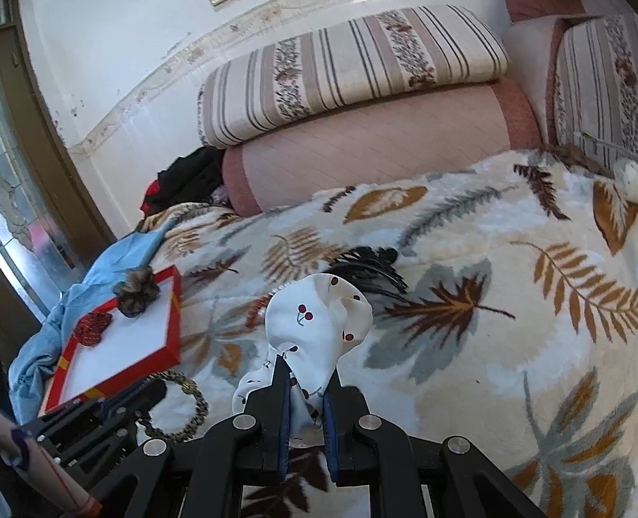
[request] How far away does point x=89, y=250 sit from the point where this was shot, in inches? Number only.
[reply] 41.6
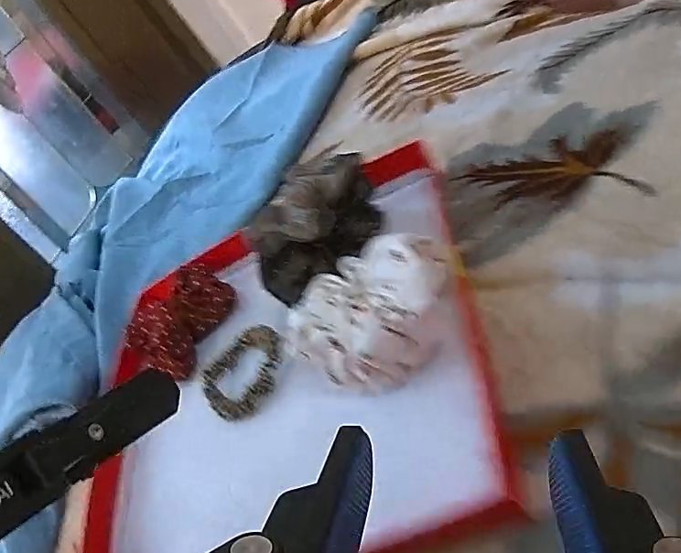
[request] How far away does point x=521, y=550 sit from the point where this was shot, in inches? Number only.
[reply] 7.2
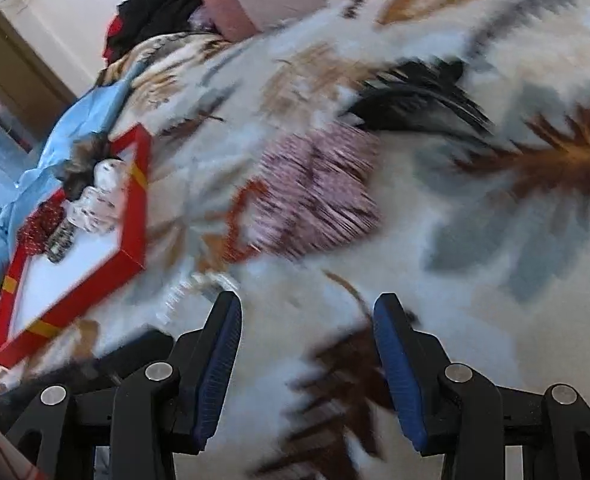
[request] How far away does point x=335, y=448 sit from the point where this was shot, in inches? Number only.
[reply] 5.4
